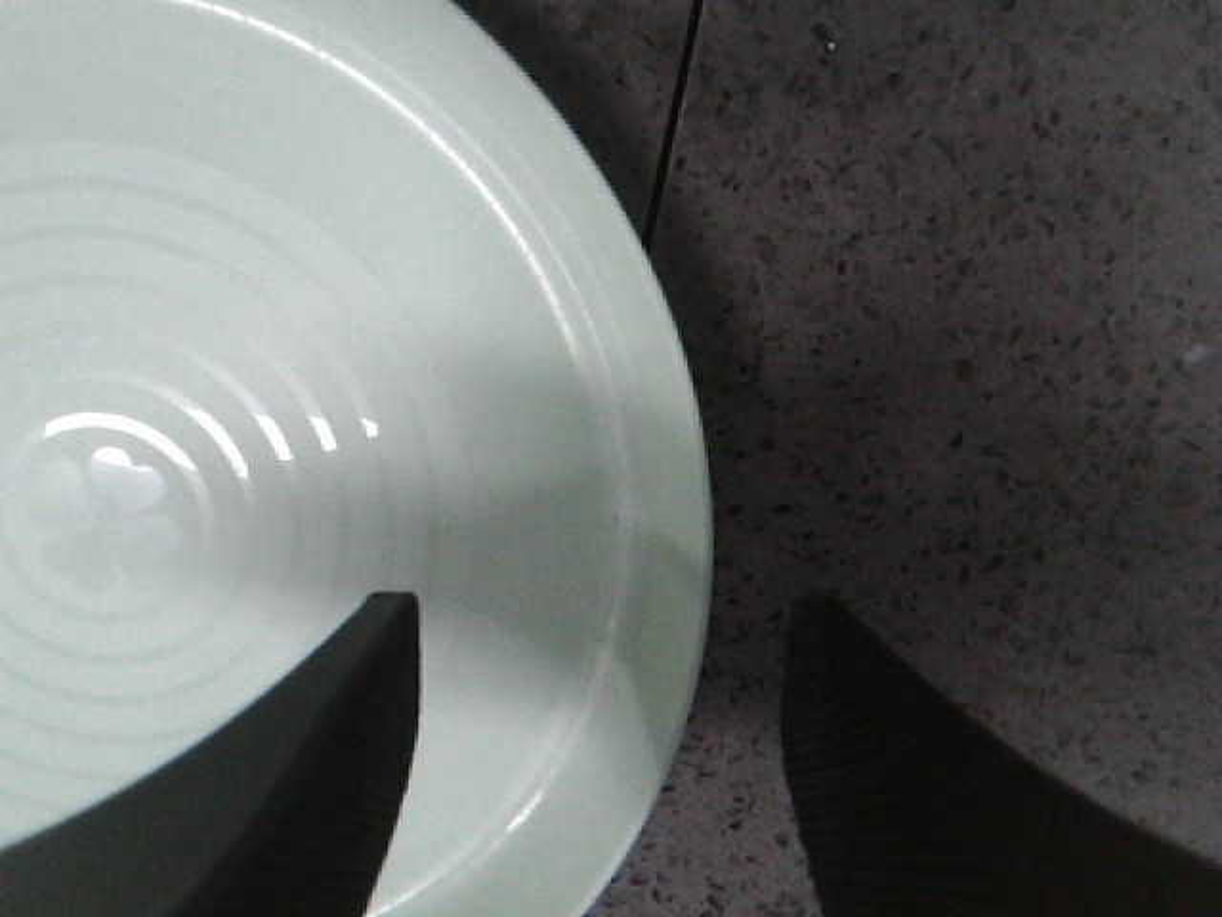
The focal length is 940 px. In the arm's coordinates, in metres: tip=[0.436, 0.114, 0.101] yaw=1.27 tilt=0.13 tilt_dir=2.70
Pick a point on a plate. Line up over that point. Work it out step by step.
Plate: at (340, 344)
Going straight down, the gripper lands at: (603, 576)
Offset right in the picture ≈ -0.040 m
Offset up in the picture ≈ 0.035 m
Picture right, in the arm's axes = (cos(yaw), sin(yaw)) = (cos(1.27), sin(1.27)) = (0.296, 0.955)
Picture up, in the arm's axes = (-sin(yaw), cos(yaw)) = (-0.955, 0.296)
Move = offset right * picture right + offset up * picture up = -0.040 * (0.296, 0.955) + 0.035 * (-0.955, 0.296) = (-0.045, -0.028) m
Target = tip + move = (0.436, 0.114) + (-0.045, -0.028) = (0.391, 0.086) m
Distance to move = sqrt((-0.045)^2 + (-0.028)^2) = 0.053 m
Lined up before moving (within 0.02 m)? 0.053 >= 0.02, so no
